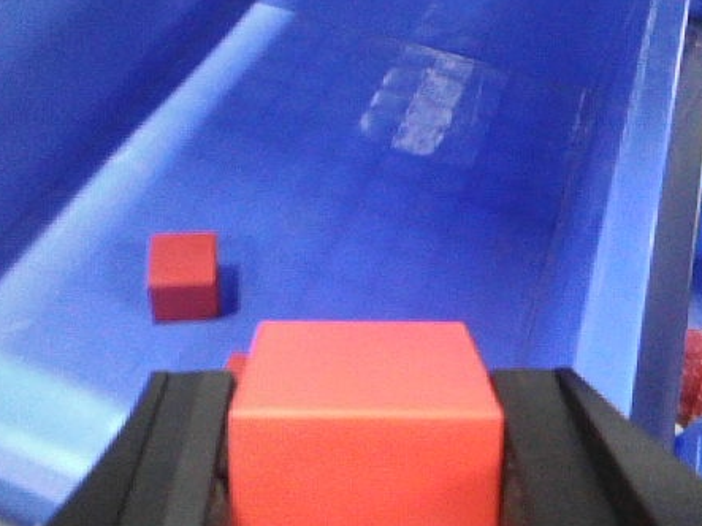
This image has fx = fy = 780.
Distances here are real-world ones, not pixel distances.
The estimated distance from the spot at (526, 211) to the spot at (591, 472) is 43.5 centimeters.
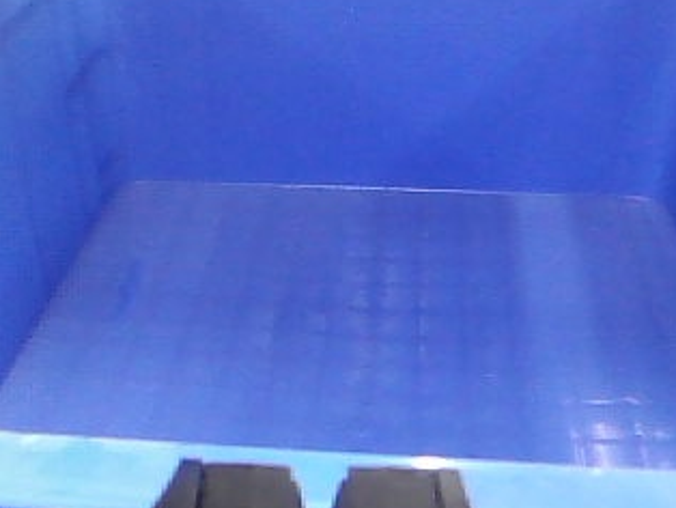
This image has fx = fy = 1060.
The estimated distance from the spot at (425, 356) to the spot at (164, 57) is 21.8 centimeters.
